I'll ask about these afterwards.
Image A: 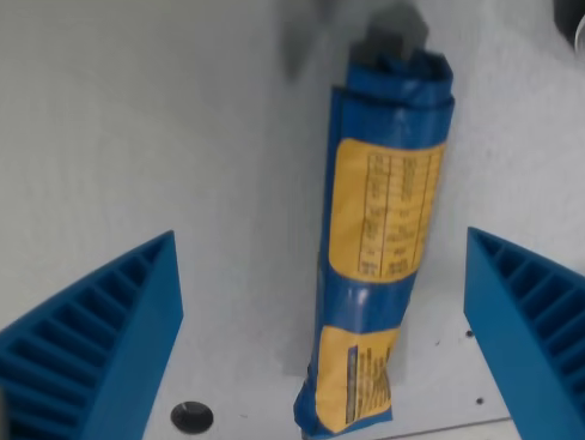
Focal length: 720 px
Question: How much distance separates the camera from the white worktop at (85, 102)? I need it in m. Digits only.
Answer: 0.250

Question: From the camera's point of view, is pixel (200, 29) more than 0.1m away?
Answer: yes

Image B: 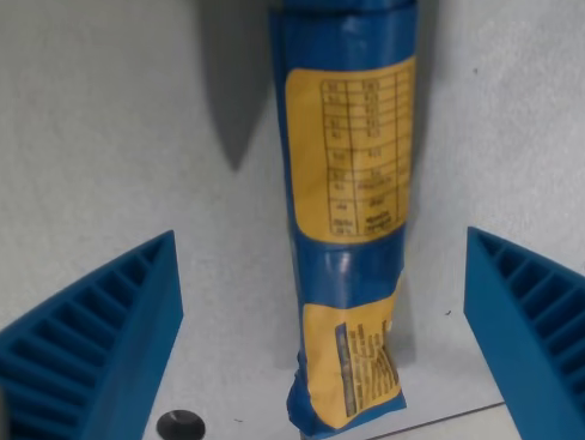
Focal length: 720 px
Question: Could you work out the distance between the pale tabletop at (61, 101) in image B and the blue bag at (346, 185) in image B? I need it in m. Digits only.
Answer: 0.089

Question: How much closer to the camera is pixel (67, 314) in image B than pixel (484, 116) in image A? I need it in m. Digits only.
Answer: 0.130

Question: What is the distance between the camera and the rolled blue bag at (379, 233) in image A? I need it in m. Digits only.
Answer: 0.233

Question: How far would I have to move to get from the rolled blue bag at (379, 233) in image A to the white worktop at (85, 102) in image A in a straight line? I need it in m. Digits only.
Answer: 0.108

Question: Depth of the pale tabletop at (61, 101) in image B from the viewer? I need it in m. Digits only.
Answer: 0.217

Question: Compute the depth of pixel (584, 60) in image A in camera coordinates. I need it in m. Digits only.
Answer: 0.231

